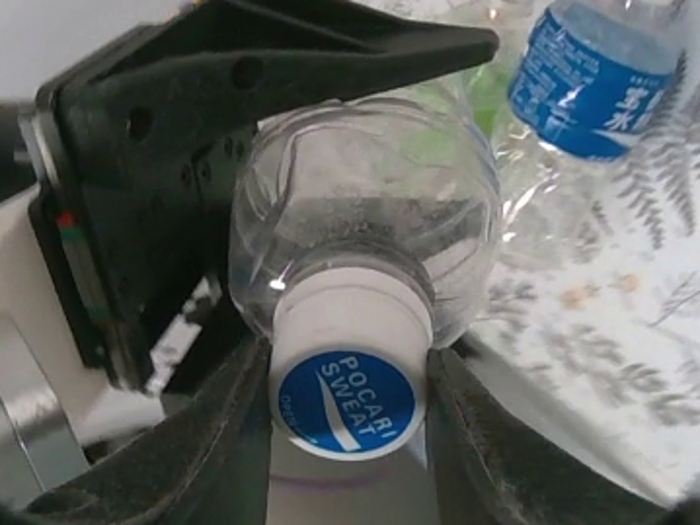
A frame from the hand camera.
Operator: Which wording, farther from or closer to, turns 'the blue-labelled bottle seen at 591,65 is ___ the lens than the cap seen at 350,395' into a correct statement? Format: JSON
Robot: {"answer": "farther from"}
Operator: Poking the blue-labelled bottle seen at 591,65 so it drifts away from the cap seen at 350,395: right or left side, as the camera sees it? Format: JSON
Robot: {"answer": "left"}
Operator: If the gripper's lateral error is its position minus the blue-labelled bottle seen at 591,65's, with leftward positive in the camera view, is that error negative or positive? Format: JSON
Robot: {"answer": "positive"}
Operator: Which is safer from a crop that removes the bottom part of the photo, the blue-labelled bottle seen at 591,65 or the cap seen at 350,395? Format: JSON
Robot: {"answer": "the blue-labelled bottle"}
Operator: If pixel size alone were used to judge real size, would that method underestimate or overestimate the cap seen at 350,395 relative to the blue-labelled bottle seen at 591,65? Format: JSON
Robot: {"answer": "overestimate"}
